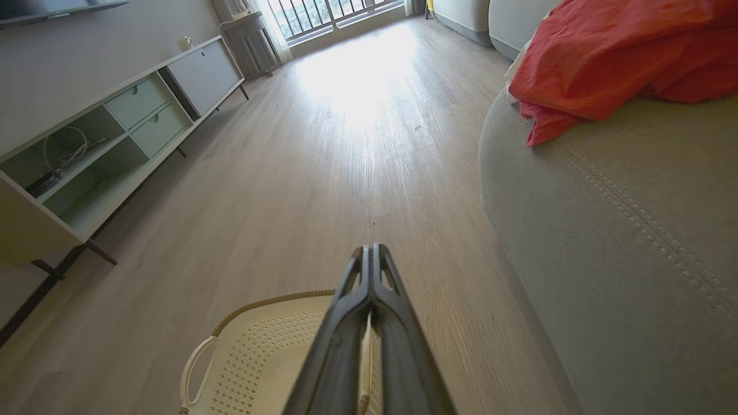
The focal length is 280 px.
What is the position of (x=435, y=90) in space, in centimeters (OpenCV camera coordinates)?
(31.7, -55.0, 134.2)

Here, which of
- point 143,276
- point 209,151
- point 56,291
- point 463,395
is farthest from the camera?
point 209,151

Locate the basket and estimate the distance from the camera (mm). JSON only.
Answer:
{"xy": [260, 346], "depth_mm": 524}

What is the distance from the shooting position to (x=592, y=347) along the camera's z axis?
0.279 m

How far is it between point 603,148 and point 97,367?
1170 mm

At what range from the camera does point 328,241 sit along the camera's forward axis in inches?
31.68

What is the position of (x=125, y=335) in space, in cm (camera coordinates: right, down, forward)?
(-69.0, 36.9, 78.6)

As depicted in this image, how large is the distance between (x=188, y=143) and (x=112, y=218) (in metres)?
0.807

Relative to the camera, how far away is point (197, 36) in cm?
251.0

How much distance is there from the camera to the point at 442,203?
0.772 metres

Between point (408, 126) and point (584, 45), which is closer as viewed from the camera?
point (584, 45)

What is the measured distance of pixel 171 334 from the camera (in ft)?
2.416

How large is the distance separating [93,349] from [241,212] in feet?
1.906

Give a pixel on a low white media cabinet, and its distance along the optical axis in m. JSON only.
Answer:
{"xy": [109, 139], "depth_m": 1.255}

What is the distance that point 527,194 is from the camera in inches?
14.27

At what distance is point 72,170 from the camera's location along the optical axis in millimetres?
1052

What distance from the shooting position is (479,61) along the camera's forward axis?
56.10 inches

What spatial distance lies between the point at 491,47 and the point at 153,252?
6.110ft

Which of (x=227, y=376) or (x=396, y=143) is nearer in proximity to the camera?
(x=227, y=376)
